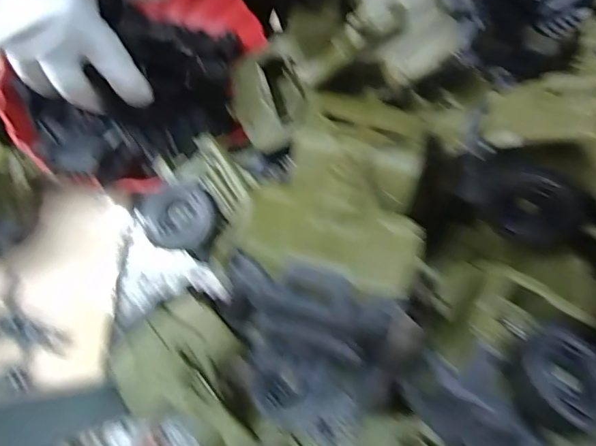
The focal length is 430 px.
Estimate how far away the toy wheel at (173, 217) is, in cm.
26.3
